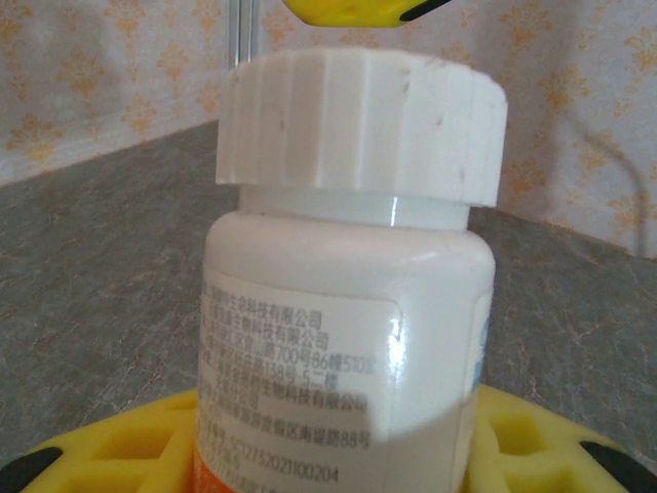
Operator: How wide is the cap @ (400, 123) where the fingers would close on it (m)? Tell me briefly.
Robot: Measured across, the cap @ (400, 123) comes to 0.018m.
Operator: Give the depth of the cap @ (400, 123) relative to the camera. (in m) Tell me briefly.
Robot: The cap @ (400, 123) has a depth from the camera of 0.052m.
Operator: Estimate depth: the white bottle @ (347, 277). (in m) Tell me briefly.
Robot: The white bottle @ (347, 277) lies at roughly 0.052m from the camera.
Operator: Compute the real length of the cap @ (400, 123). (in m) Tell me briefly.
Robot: Taking its longest dimension, the cap @ (400, 123) measures about 0.044m.
